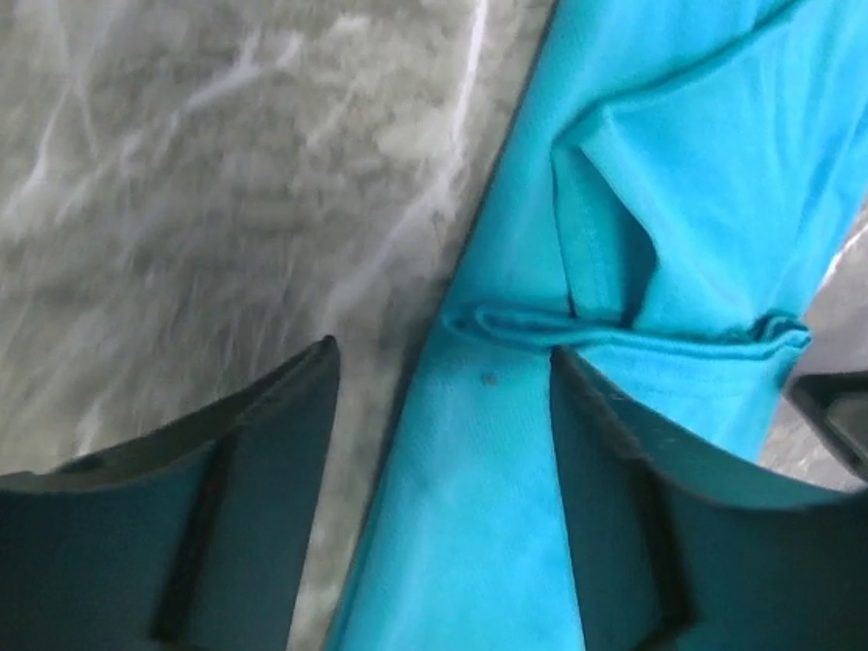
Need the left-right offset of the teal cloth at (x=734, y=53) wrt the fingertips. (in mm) Right: 87 millimeters
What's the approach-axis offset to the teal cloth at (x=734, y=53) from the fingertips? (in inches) ~3.6 inches
